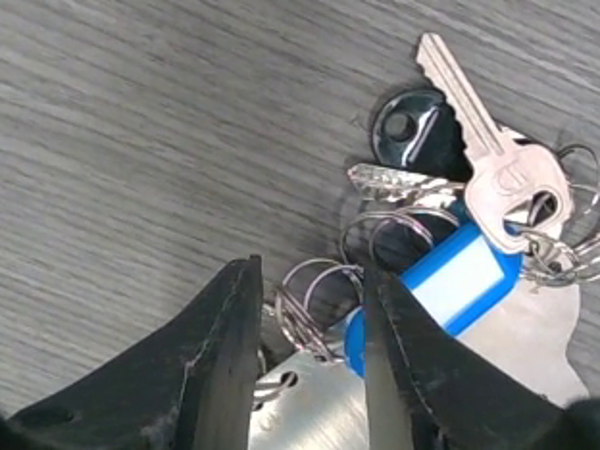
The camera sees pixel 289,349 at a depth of 18.6 cm.
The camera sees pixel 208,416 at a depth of 8.8 cm.
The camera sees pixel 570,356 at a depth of 19.0 cm.
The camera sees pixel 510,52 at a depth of 17.2 cm.
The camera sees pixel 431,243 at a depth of 17.7 cm.
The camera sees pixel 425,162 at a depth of 17.4 cm.
